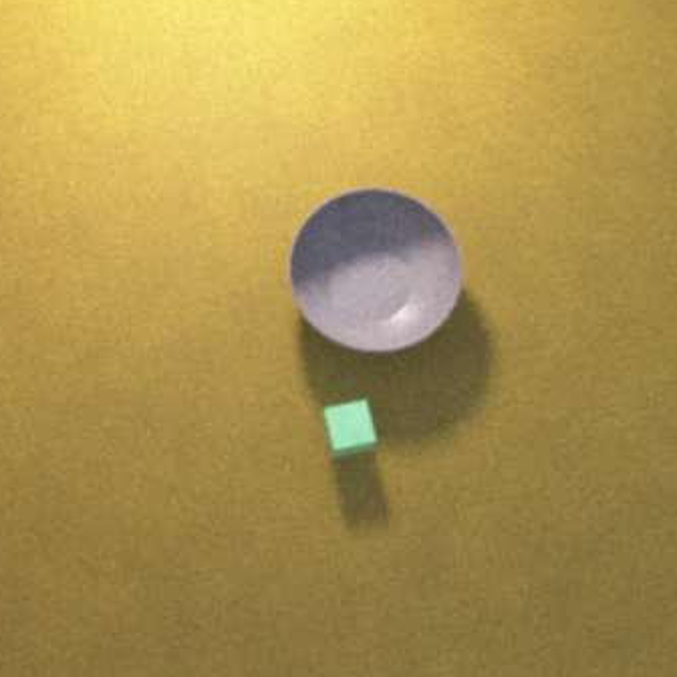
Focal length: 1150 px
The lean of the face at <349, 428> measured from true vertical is 90 deg.
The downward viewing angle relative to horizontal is 73 deg.
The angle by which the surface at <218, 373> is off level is 0 deg.
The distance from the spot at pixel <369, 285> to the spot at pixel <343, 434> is 16.8 centimeters.
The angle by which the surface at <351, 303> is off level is 1 deg.
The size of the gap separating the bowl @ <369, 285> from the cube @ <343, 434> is 4.6 centimeters.
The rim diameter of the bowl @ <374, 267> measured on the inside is 16.5 centimeters.
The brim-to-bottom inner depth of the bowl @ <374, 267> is 4.8 centimeters.
